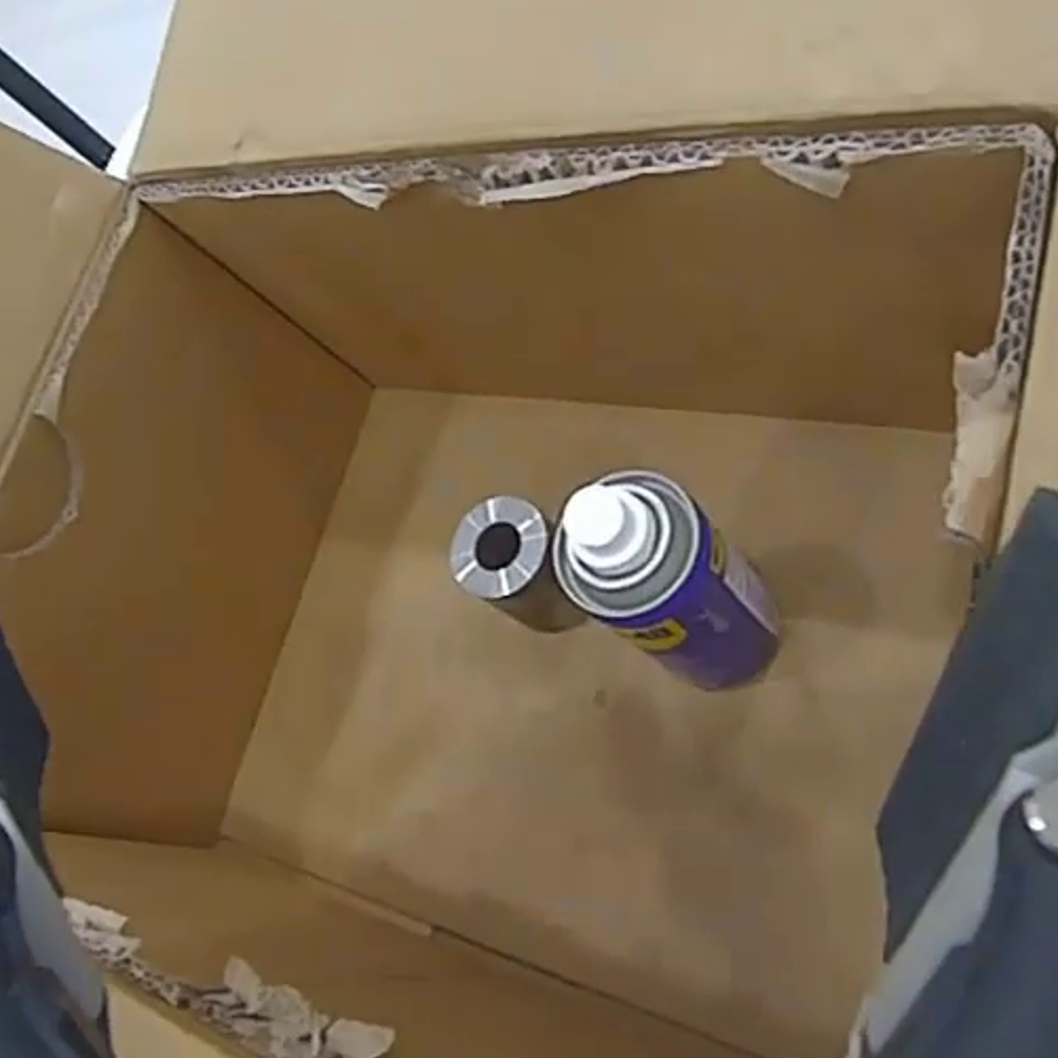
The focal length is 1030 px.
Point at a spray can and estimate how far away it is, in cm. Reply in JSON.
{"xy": [651, 564], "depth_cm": 26.8}
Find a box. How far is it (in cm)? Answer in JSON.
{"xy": [621, 108], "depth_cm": 26.4}
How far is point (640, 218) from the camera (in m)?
0.282
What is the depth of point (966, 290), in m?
0.267
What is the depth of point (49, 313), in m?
0.350
